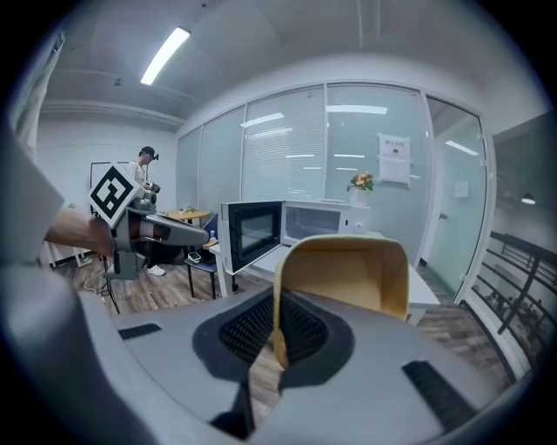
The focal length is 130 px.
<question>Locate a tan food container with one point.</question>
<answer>(344, 271)</answer>
